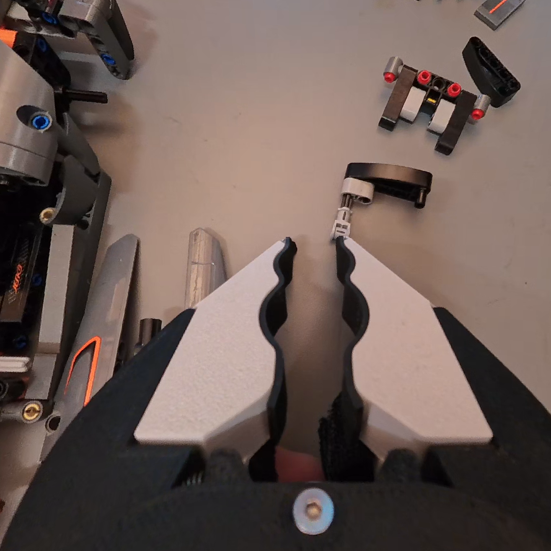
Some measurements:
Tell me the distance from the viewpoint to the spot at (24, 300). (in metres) 0.141 metres.
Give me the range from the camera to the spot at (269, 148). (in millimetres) 168 millimetres.
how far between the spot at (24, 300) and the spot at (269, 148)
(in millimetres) 120 millimetres.
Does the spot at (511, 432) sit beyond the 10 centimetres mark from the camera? No.
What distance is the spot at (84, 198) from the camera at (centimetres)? 14.8 centimetres.
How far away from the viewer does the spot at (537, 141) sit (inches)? 6.6 inches.
